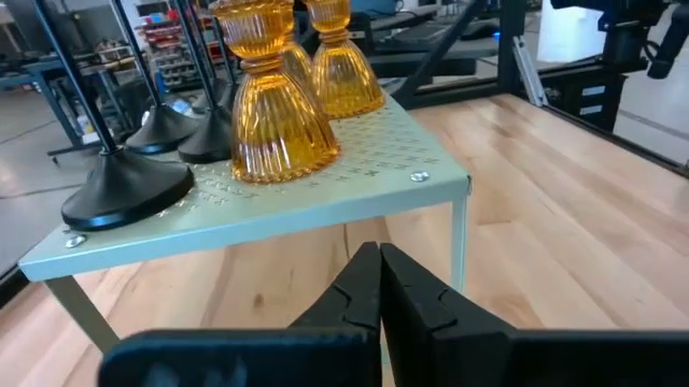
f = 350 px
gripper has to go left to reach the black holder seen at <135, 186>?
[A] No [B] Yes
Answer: [B]
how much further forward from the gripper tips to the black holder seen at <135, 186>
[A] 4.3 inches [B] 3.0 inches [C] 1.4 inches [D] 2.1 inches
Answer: [B]
